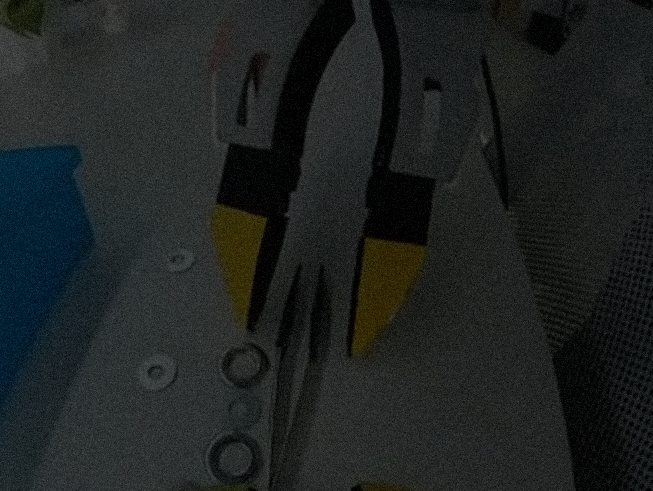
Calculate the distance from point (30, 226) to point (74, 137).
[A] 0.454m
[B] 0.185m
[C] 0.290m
B
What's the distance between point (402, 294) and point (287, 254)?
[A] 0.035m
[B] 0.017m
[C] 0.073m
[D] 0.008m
C
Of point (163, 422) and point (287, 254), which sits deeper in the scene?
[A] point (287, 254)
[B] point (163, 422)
A
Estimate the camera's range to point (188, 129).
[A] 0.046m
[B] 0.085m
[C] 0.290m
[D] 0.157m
C
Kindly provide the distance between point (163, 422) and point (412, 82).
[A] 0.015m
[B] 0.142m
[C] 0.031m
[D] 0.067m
B
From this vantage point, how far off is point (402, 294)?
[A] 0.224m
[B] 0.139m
B
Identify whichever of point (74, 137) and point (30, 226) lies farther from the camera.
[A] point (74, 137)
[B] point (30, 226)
A
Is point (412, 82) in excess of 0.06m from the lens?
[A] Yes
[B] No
A
